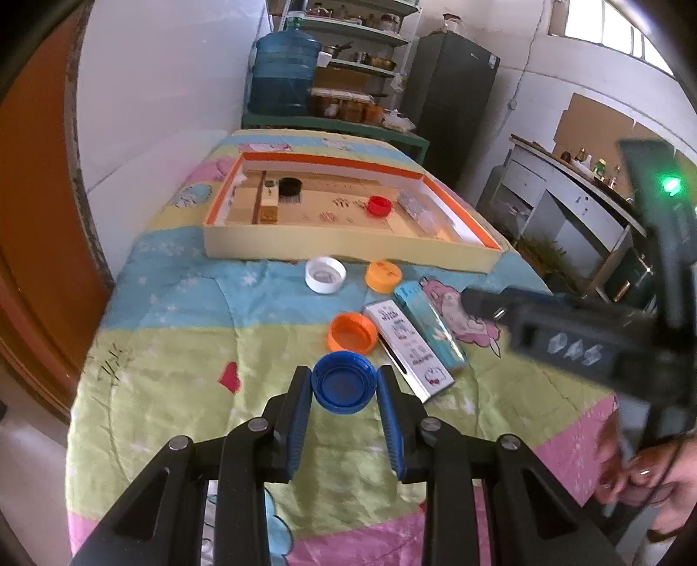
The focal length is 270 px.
### Please tell me the depth of the small yellow box at (x=269, y=205) as seen from the camera. (in millimetres) Number only.
240

### Which is the more faraway one, the white box at (x=406, y=349) or the orange-rimmed tray at (x=348, y=253)?
orange-rimmed tray

### Does the open orange cap at (x=351, y=333) sit beyond the 300 mm mark from the camera? (yes/no)
no

### What's the range from the camera to the red cap at (x=377, y=205)? (in millimetres) Number only.
311

### Camera-to-white cap at (x=326, y=274) range? (in millimetres) Number only.
211

### Can you tell how far the spot at pixel (x=408, y=335) is from the camera? (in millimetres) Number only.
173

### Is the spot at pixel (x=522, y=192) nearer to the point the photo was taken from than the flat orange cap at (x=382, y=274)? (yes/no)
no

